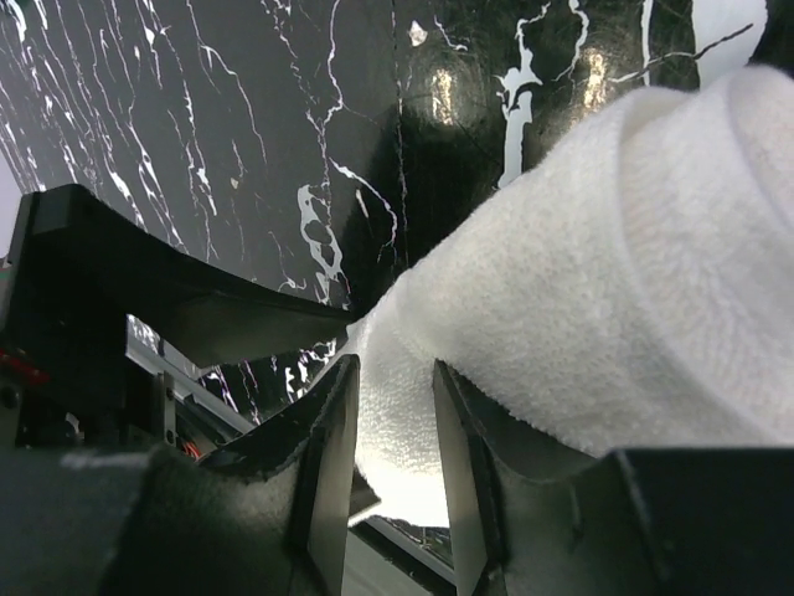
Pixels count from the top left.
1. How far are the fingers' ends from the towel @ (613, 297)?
The gap is 71 millimetres.
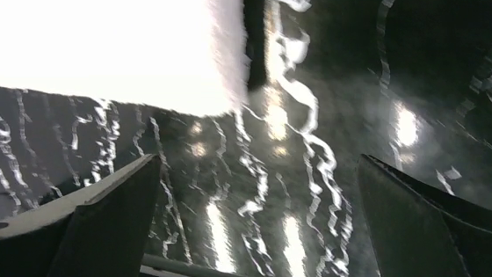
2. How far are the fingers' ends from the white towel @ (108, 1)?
The gap is 156 millimetres.
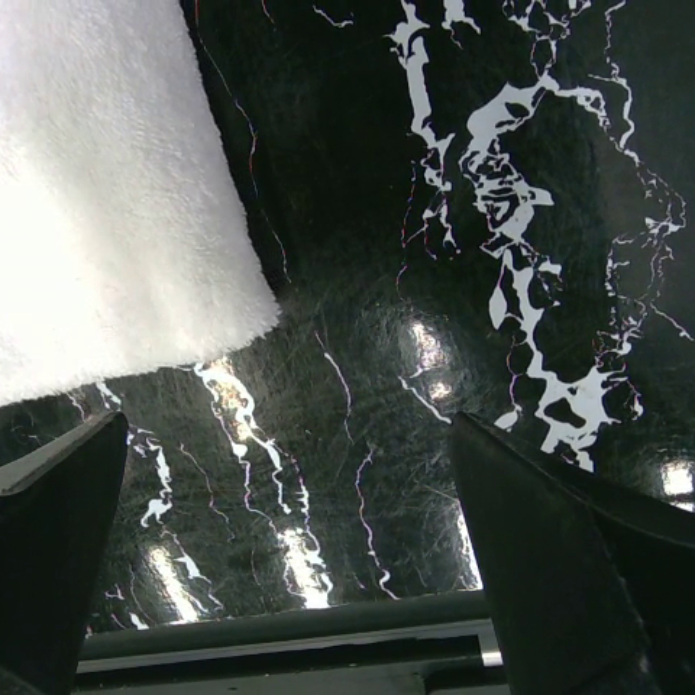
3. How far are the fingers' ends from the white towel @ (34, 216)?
The gap is 130 millimetres.
